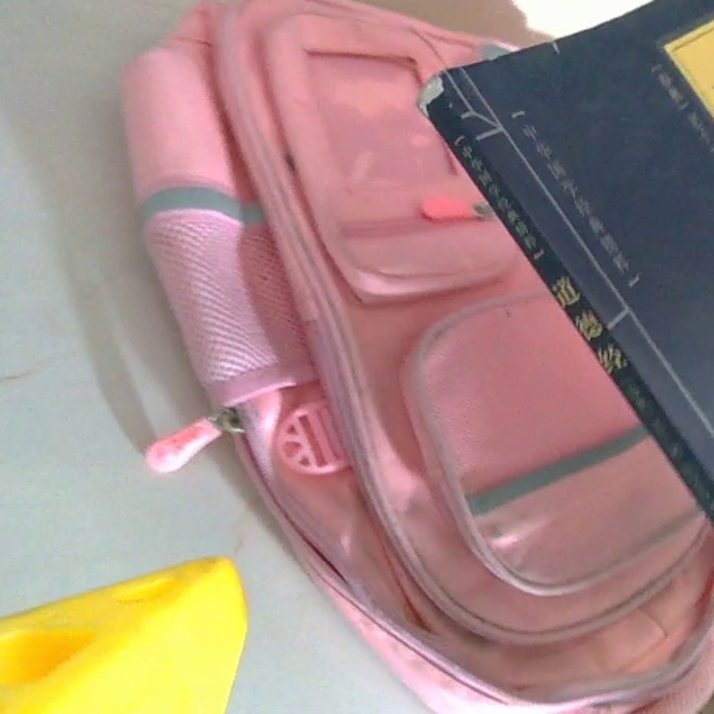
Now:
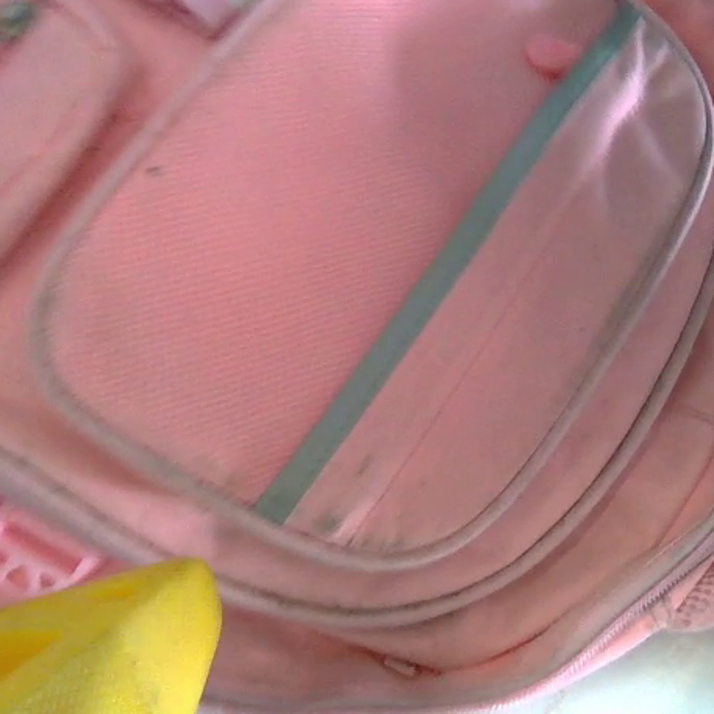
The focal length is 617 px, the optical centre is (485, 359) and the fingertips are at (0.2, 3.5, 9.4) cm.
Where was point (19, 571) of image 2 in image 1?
[295, 444]
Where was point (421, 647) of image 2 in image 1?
[463, 650]
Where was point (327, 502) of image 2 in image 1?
[498, 521]
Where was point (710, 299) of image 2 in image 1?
[684, 565]
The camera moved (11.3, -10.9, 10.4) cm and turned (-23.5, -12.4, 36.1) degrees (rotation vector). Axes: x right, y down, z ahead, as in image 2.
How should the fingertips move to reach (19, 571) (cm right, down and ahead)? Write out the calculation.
Same point in image 1: (295, 444)
Lens distortion: small
With the camera's turn undone = (295, 444) rotated by (23.5, 12.4, -36.1) degrees = (433, 257)
Parallax in x = 433 − 19 = 414 px
Pixels from centre = 433 − 485 = -52 px
Depth = (focal length × move right − pixels from centre × move ahead) / parallax = (617 × 11.3 − (-52) × 10.4) / 414 = (6972.1 − (-540.8)) / 414 = 7512.9 / 414 = 18.1 cm
Right of the camera ≈ -13.9 cm
Down from the camera ≈ 6.3 cm
From the fingertips = (right, down, depth) − fingertips = (-13.9, 6.3, 18.1) − (0.2, 3.5, 9.4) = (-14.1, 2.8, 8.7) cm
Between the fingers? no
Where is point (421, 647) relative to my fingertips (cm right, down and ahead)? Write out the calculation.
Same point in image 1: (463, 650)
Lens distortion: small
With the camera's turn undone = (463, 650) rotated by (23.5, 12.4, -36.1) degrees = (679, 318)
Parallax in y = 318 − 647 = -329 px
Pixels from centre = 318 − 359 = -41 px
Depth = (focal length × move down − pixels from centre × move ahead) / parallax = (617 × (-10.9) − (-41) × 10.4) / (-329) = (-6725.3 − (-426.4)) / (-329) = -6298.9 / (-329) = 19.1 cm
Right of the camera = (x − centre x) × depth / focal length = (421 − 485) × 19.1 / 617 = -2.0 cm
Down from the camera = (y − centre y) × depth / focal length = (647 − 359) × 19.1 / 617 = 8.9 cm
From the fingertips = (right, down, depth) − fingertips = (-2.0, 8.9, 19.1) − (0.2, 3.5, 9.4) = (-2.2, 5.4, 9.7) cm
Between the fingers? no
